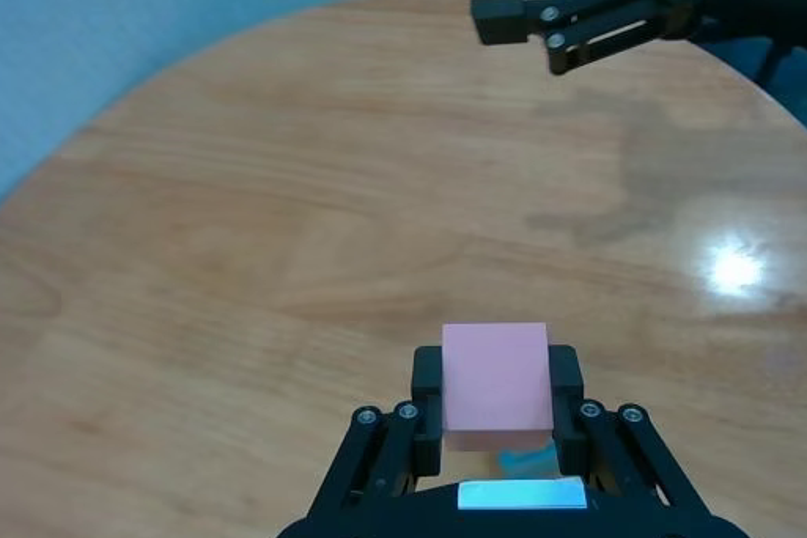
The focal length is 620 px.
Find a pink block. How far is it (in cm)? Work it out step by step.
Pixel: (497, 383)
Opposite edges: (495, 325), (498, 449)
Size in pixels = sqrt((498 - 495)**2 + (449 - 325)**2) = 124 px
True size ~ 3.4 cm
Depth = focal length * true size / size in pixels = 620 * 3.4 / 124 = 17.0 cm
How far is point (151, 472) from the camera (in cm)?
31.3
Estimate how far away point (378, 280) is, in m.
0.36
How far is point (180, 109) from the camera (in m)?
0.48
